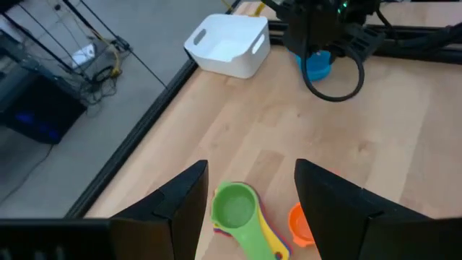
Relative to the orange cup near (299, 227), the gripper is on the left.
best vertical move in the frame to get closer to the green measuring cup near (234, 203): down
Seen from the camera, the offset of the orange cup near (299, 227) from the green measuring cup near (234, 203) is 9.8cm to the right, 3.2cm down and 1.8cm back.
